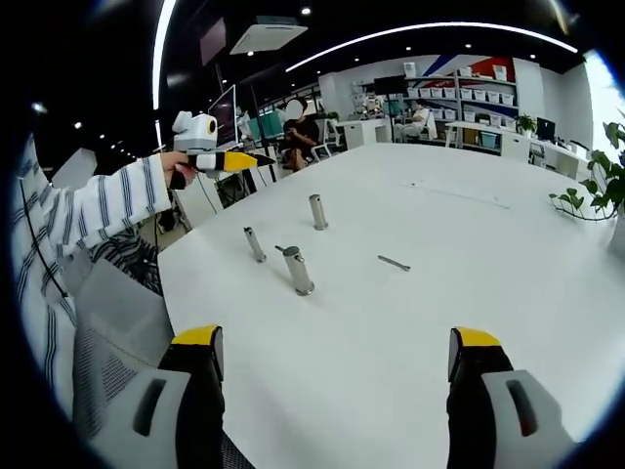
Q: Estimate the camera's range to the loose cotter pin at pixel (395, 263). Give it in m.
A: approx. 0.269 m
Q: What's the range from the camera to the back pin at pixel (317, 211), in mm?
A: approx. 365 mm
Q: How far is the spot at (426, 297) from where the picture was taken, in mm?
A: approx. 212 mm
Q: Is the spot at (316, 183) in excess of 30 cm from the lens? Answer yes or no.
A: yes
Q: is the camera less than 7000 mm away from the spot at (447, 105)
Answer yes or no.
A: yes
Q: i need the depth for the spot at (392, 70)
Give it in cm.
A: approx. 384.5 cm
